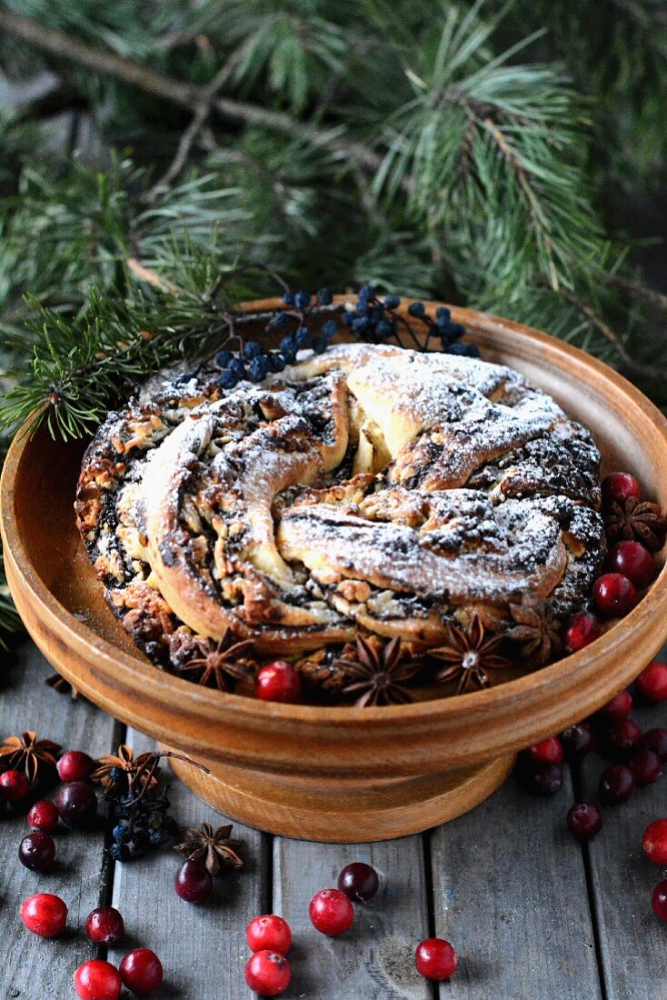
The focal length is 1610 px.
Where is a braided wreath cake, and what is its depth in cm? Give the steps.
Location: (339, 504)
Edges: (79, 520), (599, 484)
Apparent size = sqrt((599 - 79)^2 + (520 - 484)^2) = 521 px
Physical size: about 20.3 cm
Distance from the camera = focal length * physical size / apparent size = 1610 * 20.3 / 521 = 62.7 cm
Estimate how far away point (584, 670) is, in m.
0.58
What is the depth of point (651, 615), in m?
0.60
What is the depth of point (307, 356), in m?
0.70
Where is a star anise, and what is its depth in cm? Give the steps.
Location: (469, 656)
Edges: (436, 682), (501, 635)
Apparent size = sqrt((501 - 436)^2 + (682 - 635)^2) = 80 px
Physical size: about 2.9 cm
Distance from the camera = focal length * physical size / apparent size = 1610 * 2.9 / 80 = 58.4 cm
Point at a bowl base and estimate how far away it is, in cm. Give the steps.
Location: (343, 801)
Edges: (184, 783), (499, 786)
Apparent size = sqrt((499 - 184)^2 + (786 - 783)^2) = 315 px
Physical size: about 12.7 cm
Distance from the camera = focal length * physical size / apparent size = 1610 * 12.7 / 315 = 64.9 cm
